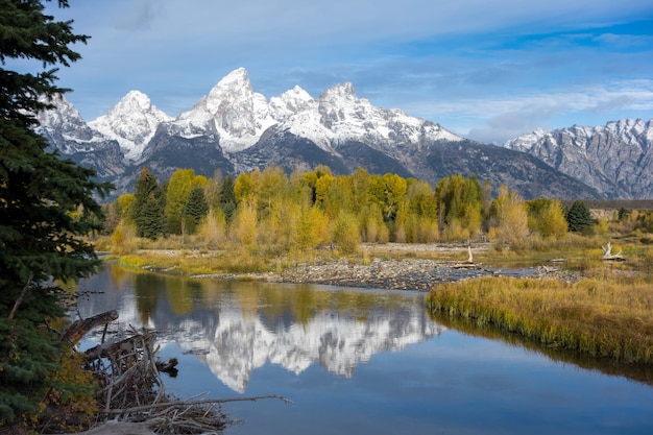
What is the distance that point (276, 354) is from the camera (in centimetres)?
2231

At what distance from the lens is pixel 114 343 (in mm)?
14703

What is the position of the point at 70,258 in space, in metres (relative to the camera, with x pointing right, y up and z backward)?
(-4.22, -0.67, -10.08)

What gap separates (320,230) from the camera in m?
70.7

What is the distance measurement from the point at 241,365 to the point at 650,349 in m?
13.2

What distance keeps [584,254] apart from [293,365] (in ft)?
155

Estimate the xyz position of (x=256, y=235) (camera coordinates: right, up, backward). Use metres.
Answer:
(-7.84, -1.97, -68.06)

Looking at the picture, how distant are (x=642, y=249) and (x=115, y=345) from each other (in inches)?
2444

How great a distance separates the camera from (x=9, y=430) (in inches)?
382

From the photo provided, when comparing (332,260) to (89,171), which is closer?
(89,171)

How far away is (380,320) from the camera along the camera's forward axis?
91.4ft

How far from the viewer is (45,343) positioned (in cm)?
977

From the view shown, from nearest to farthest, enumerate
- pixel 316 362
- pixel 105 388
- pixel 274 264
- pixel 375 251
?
pixel 105 388, pixel 316 362, pixel 274 264, pixel 375 251

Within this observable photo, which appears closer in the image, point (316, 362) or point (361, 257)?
point (316, 362)

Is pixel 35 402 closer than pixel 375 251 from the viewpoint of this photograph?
Yes

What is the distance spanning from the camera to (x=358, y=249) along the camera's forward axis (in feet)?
217

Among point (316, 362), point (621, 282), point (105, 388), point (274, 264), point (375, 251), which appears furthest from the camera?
point (375, 251)

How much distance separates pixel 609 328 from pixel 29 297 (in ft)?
59.8

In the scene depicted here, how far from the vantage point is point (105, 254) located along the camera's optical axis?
78562 mm

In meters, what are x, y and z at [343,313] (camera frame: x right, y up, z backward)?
(0.84, -4.69, -29.88)

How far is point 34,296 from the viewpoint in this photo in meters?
10.8

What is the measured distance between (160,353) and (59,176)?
13.2m

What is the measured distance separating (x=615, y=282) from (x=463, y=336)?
10468 mm
